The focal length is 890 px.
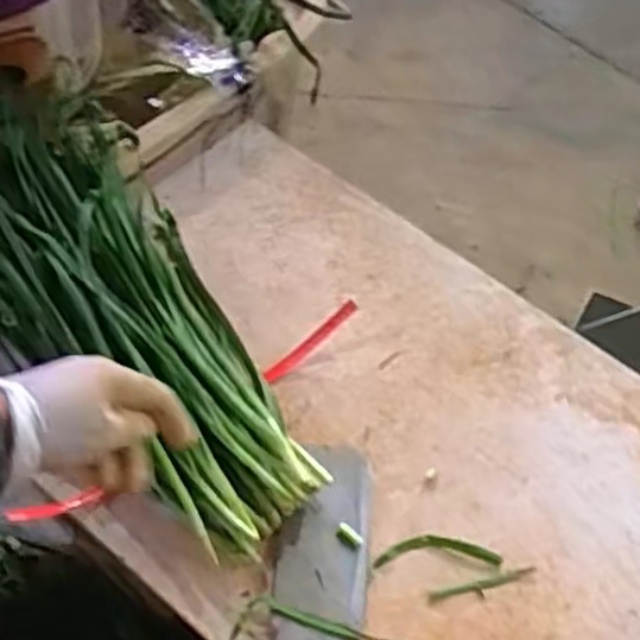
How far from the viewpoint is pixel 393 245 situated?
0.833m

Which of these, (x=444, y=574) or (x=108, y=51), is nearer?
(x=444, y=574)

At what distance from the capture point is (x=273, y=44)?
0.925m

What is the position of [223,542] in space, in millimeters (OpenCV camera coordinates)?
(-72, 167, 659)

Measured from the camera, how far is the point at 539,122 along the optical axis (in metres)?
1.353

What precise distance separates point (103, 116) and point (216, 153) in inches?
4.36

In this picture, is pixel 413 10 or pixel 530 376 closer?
pixel 530 376

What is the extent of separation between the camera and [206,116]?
2.901 ft

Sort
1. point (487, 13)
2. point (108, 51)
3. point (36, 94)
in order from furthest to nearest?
point (487, 13)
point (108, 51)
point (36, 94)

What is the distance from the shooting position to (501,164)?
1303 millimetres

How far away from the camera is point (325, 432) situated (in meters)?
0.725

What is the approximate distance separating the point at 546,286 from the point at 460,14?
0.498 meters

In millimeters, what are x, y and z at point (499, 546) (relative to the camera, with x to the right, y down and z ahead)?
(137, 173, 672)

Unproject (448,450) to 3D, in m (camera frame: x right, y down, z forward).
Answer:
(0.104, 0.106, 0.719)

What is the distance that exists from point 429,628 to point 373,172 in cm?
78.9

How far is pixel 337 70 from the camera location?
1.394 m

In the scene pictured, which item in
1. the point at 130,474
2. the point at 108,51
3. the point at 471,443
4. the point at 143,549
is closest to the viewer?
the point at 130,474

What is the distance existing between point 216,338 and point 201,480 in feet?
0.445

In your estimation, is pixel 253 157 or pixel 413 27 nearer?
pixel 253 157

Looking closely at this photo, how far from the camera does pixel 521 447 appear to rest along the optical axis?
72.6 centimetres

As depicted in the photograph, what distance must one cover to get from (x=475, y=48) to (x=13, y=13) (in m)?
0.849

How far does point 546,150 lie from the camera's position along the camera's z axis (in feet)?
4.335

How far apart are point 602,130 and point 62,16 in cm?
85.5
